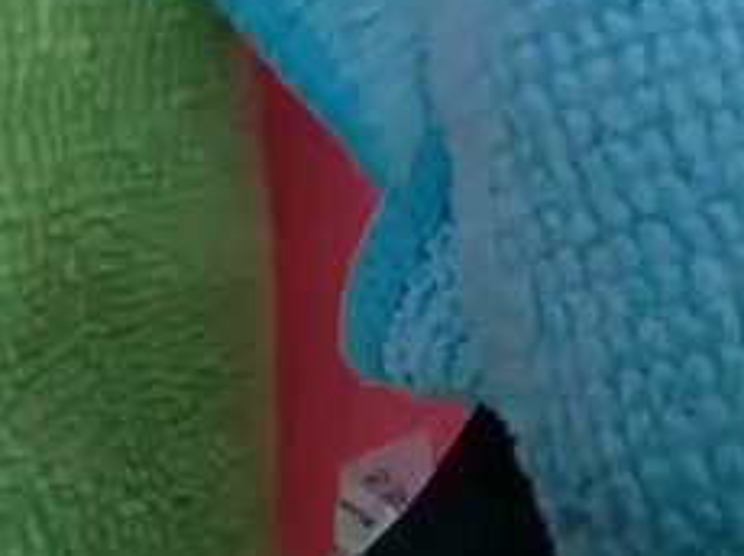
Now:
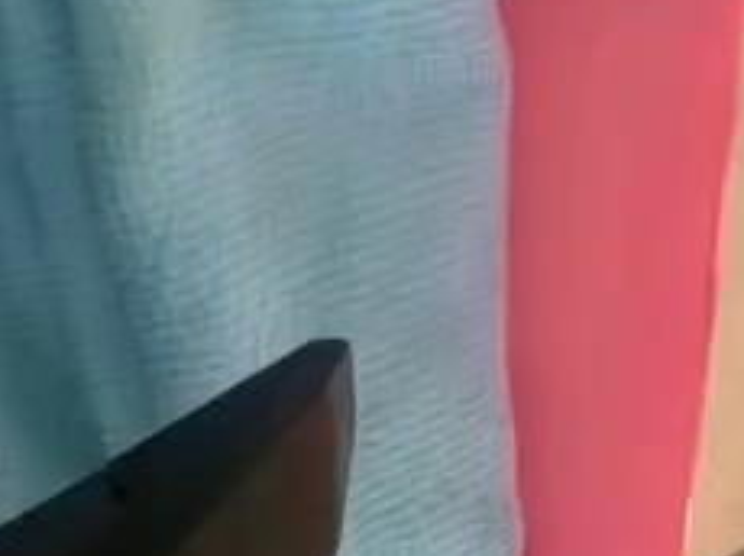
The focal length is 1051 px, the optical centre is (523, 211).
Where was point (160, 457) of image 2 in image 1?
on the gripper
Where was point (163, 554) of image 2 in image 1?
on the gripper
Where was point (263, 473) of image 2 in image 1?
on the gripper
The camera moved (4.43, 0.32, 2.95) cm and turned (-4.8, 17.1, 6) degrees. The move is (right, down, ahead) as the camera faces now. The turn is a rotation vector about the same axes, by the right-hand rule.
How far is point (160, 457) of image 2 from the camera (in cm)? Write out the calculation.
Same point in image 1: it moves with the camera, so can't triangulate
Depth ≈ 7.7 cm
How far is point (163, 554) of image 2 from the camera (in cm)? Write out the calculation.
Same point in image 1: it moves with the camera, so can't triangulate
Depth ≈ 6.3 cm
